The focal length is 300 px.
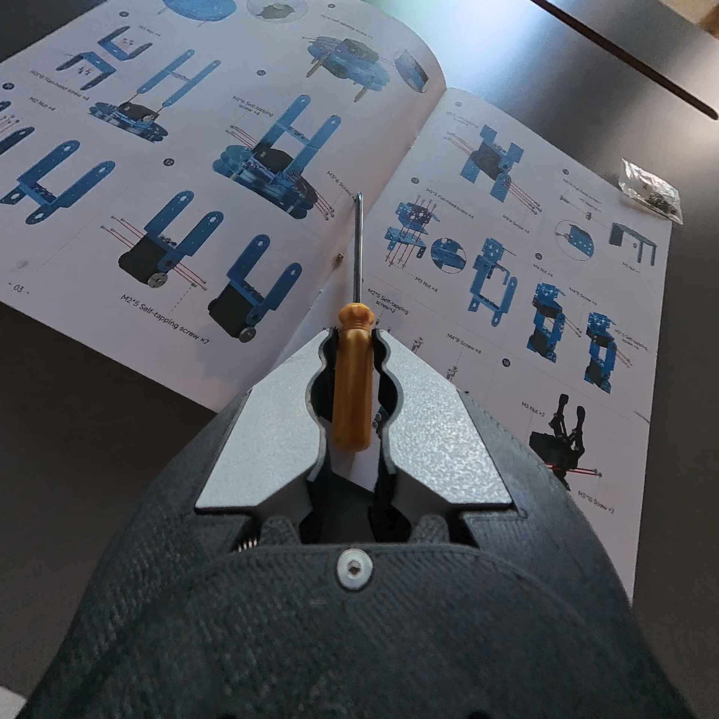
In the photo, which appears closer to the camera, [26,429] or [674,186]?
[26,429]

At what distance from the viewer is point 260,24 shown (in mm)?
196

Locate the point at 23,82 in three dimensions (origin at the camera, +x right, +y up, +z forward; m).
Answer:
(-0.176, 0.144, 0.157)

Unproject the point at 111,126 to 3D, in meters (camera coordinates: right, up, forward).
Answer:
(-0.129, 0.121, 0.157)

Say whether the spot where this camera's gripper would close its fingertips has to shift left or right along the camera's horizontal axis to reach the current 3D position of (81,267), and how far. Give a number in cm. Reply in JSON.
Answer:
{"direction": "left", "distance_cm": 12.0}

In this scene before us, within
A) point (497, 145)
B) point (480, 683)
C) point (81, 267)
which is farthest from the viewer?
point (497, 145)

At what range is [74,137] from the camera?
152 millimetres

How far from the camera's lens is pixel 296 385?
0.320ft

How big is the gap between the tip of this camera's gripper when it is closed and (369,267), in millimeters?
42

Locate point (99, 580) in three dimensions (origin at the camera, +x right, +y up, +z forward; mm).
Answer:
(-46, -39, 53)

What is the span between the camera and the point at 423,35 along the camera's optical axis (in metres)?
0.244

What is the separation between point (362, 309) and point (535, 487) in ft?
0.331

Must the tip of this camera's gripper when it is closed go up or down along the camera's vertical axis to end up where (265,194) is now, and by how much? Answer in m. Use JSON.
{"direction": "up", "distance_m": 0.071}

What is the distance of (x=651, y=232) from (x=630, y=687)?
12.14 inches

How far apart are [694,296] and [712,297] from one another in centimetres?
1.8

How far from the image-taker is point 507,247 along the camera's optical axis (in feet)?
0.649

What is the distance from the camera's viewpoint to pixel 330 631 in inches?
1.71

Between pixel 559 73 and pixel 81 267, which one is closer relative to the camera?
pixel 81 267

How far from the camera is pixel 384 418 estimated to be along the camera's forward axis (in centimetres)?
14.7

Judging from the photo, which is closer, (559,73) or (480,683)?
(480,683)

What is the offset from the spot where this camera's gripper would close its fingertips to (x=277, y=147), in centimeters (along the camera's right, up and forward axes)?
(-4.3, 10.1, 1.0)

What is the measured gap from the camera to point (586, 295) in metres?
0.201

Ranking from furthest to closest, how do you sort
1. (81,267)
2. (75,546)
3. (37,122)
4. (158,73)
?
(158,73) > (37,122) > (81,267) > (75,546)

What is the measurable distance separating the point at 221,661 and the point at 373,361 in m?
0.110

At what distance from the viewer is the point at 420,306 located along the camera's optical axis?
0.169 metres

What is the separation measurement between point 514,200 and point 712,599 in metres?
0.255

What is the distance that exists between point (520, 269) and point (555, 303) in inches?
1.23
